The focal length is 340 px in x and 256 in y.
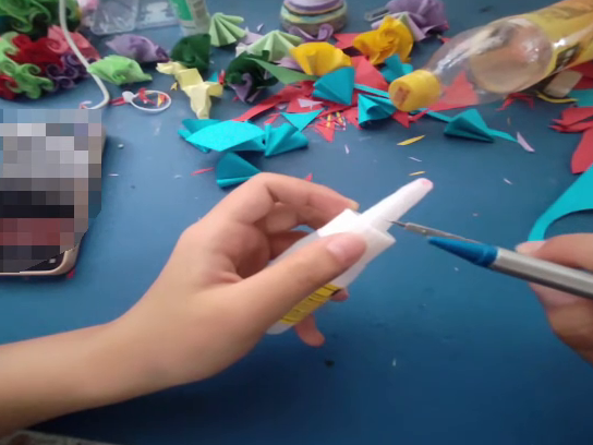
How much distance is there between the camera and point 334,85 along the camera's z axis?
0.255m

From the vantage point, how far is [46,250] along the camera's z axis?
213 millimetres

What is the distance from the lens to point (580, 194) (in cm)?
22.9

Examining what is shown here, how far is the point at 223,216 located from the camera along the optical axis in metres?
0.129

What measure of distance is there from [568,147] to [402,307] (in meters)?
0.186

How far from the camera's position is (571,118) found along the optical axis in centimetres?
25.8

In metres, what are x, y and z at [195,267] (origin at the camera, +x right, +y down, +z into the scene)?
(-0.037, 0.021, 0.122)

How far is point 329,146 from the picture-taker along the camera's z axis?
0.838 ft

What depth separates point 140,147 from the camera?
0.262 meters

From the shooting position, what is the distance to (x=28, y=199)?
9.32 inches

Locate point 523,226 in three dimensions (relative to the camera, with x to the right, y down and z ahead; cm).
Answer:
(13.8, 0.3, 22.7)

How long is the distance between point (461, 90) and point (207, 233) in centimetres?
25.7

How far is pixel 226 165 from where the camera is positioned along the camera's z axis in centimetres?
23.6

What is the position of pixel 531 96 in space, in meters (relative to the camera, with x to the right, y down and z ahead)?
(0.172, -0.124, 0.267)
